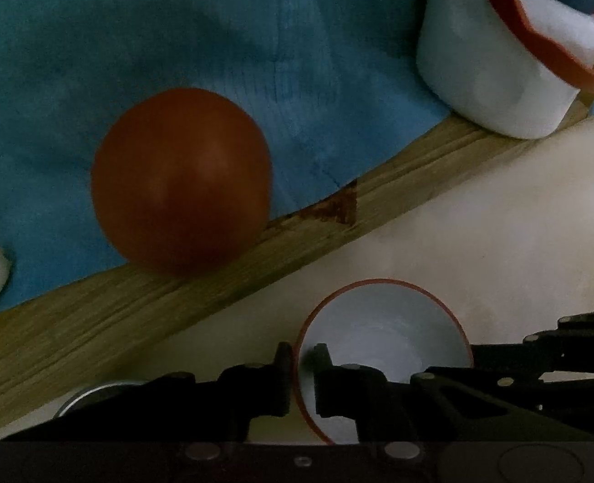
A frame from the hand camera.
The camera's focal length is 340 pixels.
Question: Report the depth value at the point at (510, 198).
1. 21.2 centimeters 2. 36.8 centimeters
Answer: 1

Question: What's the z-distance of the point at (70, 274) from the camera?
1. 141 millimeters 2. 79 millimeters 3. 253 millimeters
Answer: 1

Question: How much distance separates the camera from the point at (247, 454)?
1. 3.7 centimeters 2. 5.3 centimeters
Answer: 2

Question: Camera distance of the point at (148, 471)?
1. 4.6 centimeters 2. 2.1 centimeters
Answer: 1

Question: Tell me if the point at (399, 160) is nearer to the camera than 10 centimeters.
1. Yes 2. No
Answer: 2

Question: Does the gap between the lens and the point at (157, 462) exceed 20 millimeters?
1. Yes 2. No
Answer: 1

